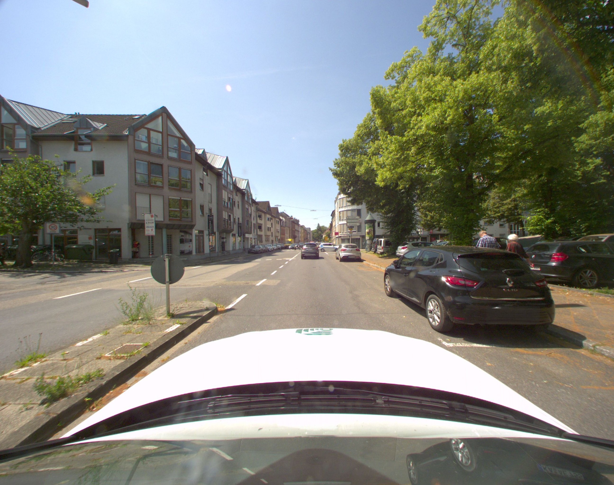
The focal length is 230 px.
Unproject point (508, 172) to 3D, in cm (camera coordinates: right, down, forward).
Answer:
(831, -286, 969)

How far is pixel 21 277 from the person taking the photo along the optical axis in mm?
11312

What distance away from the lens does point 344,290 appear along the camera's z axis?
7303 millimetres

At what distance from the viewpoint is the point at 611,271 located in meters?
6.64

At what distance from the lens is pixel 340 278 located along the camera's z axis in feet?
32.0

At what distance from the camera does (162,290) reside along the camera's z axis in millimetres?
7898

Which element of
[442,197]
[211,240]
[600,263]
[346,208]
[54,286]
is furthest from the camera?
[346,208]

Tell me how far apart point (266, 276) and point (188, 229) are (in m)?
15.5

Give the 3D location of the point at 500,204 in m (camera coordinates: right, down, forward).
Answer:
(27.77, -5.28, 33.63)

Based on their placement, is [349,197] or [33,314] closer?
[33,314]

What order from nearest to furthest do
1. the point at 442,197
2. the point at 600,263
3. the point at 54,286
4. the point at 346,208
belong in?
the point at 600,263 < the point at 54,286 < the point at 442,197 < the point at 346,208

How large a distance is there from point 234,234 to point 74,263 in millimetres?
22032

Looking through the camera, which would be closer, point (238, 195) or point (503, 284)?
point (503, 284)

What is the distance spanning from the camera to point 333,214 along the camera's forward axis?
7027 cm

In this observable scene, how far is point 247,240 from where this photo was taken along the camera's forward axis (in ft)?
153

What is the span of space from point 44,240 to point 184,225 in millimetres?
10550

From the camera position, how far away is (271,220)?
66.0 m

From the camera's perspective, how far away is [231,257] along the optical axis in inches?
1078

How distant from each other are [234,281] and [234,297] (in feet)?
10.3

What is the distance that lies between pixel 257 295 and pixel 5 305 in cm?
731

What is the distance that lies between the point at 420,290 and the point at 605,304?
13.6 feet

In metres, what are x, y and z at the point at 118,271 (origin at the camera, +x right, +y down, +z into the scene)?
(-12.05, 1.85, 14.33)

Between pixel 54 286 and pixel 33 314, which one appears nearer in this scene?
pixel 33 314
